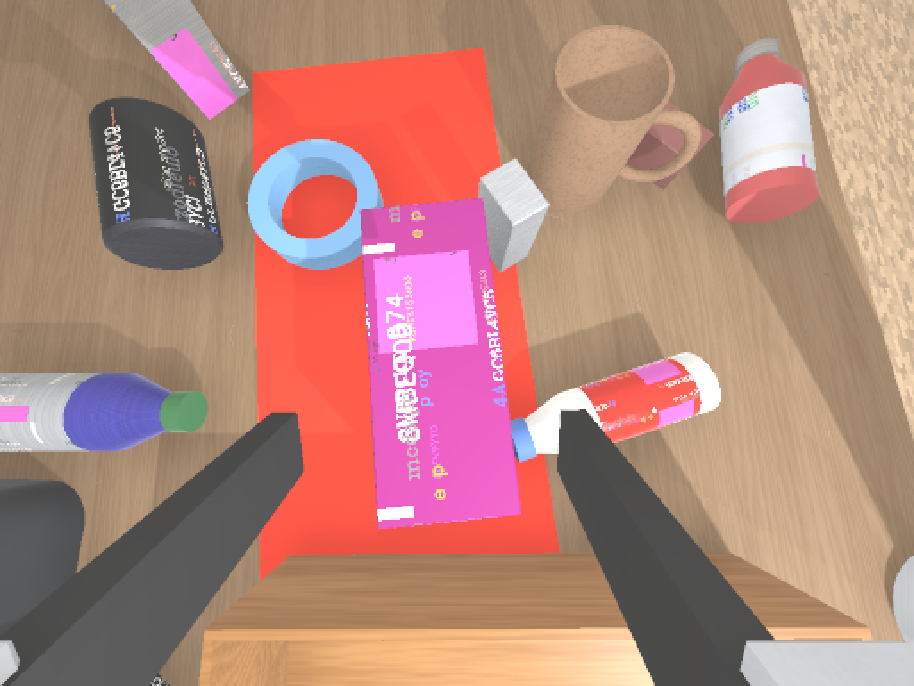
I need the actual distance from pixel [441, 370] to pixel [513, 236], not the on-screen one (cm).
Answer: 11.2
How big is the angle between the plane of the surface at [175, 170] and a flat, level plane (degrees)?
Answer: 54
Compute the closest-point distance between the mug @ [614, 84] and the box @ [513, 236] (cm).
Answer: 3.9
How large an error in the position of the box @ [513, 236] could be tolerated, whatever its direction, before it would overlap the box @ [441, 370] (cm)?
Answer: 1.0
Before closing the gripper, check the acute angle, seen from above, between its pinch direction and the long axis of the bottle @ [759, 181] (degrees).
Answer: 85
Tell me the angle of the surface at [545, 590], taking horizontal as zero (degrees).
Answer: 90
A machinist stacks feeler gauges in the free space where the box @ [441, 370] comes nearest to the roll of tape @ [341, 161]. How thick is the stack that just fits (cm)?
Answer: 2.7
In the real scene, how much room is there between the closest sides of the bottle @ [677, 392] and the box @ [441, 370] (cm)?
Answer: 0.5
